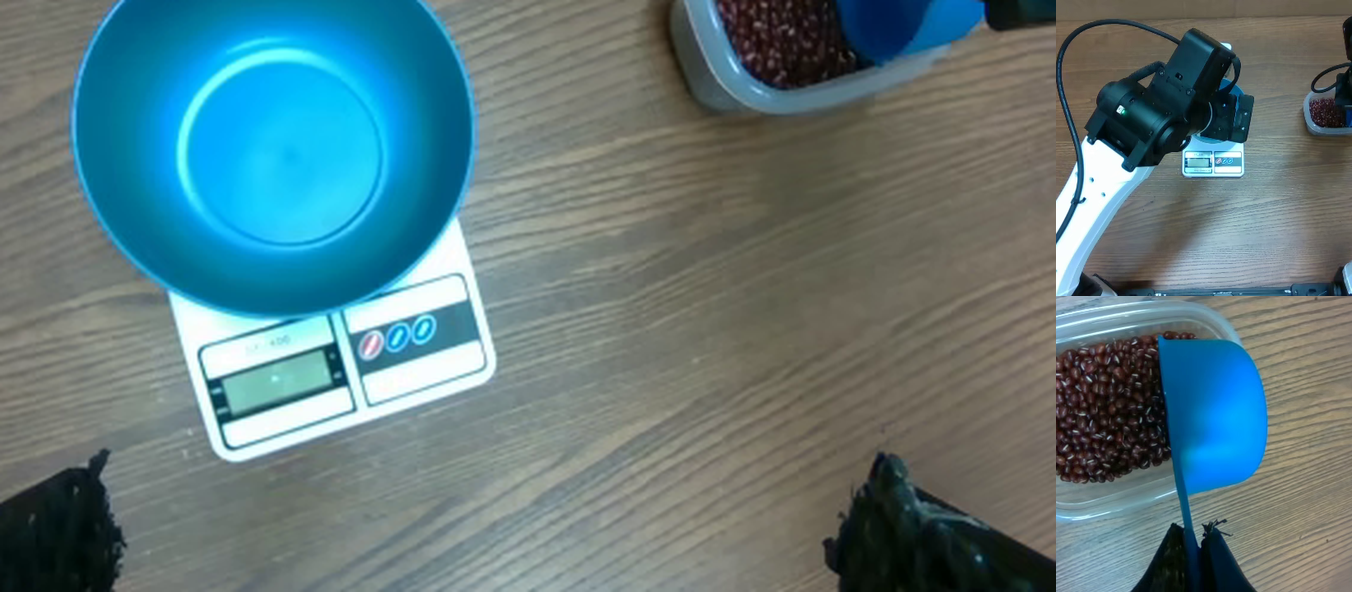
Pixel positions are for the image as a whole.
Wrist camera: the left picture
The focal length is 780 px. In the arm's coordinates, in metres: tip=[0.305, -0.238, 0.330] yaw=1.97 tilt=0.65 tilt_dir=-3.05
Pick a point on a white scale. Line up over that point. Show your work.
White scale: pixel (337, 358)
Spot straight below the gripper: (352, 395)
Error right in the image ≈ -0.009 m
Error up in the image ≈ 0.019 m
Image right, in the arm's axes = (cos(yaw), sin(yaw)) = (cos(1.97), sin(1.97)) = (-0.389, 0.921)
Image up, in the arm's axes = (-sin(yaw), cos(yaw)) = (-0.921, -0.389)
Move = error right × image right + error up × image up = -0.009 × (-0.389, 0.921) + 0.019 × (-0.921, -0.389) = (-0.014, -0.016) m
Goal = tip + move = (0.305, -0.238) + (-0.014, -0.016) = (0.291, -0.254) m
Length of the move = √((-0.014)² + (-0.016)²) = 0.021 m
Lined up to begin with (within 0.02 m)? 0.021 ≥ 0.02, so no
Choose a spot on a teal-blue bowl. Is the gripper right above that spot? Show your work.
Teal-blue bowl: pixel (272, 122)
Spot straight below the gripper: (352, 395)
Error right in the image ≈ -0.047 m
Error up in the image ≈ 0.138 m
Image right, in the arm's axes = (cos(yaw), sin(yaw)) = (cos(1.97), sin(1.97)) = (-0.389, 0.921)
Image up, in the arm's axes = (-sin(yaw), cos(yaw)) = (-0.921, -0.389)
Move = error right × image right + error up × image up = -0.047 × (-0.389, 0.921) + 0.138 × (-0.921, -0.389) = (-0.109, -0.097) m
Goal = tip + move = (0.305, -0.238) + (-0.109, -0.097) = (0.196, -0.335) m
Length of the move = √((-0.109)² + (-0.097)²) = 0.146 m
Lined up (within 0.02 m)? 0.146 ≥ 0.02, so no
